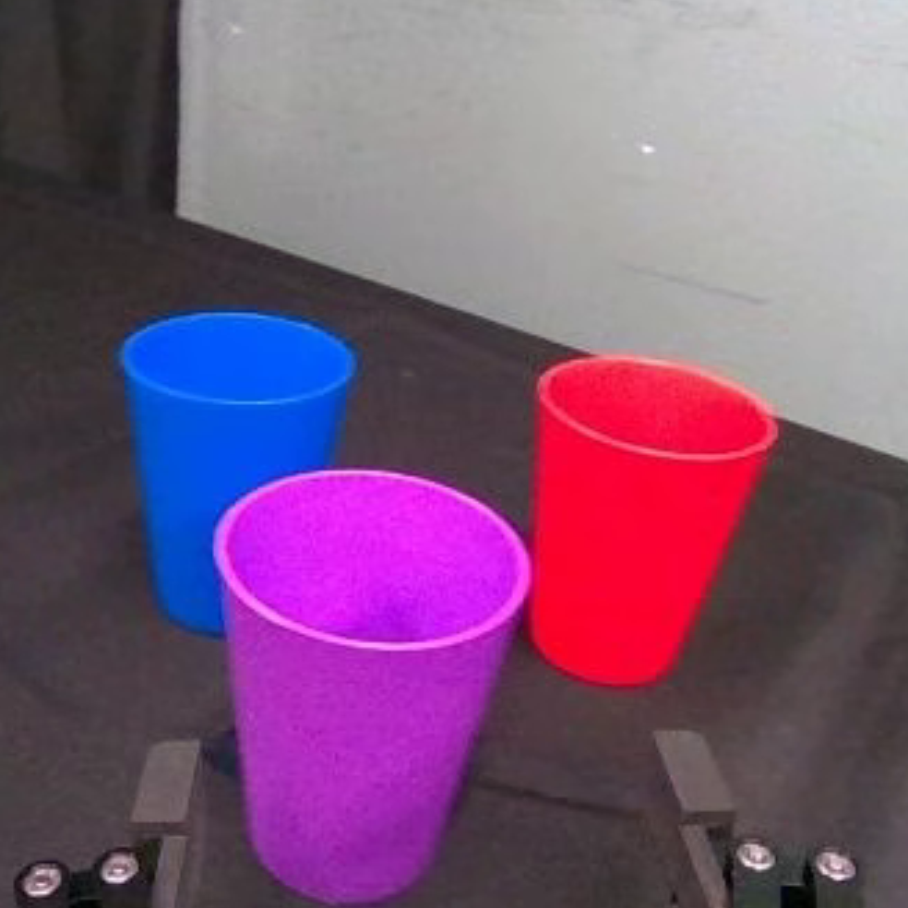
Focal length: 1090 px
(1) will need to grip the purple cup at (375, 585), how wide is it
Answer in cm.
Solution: Approx. 5 centimetres.
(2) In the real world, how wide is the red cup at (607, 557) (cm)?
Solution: Approx. 5 centimetres.
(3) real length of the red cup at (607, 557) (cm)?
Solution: Approx. 9 centimetres.
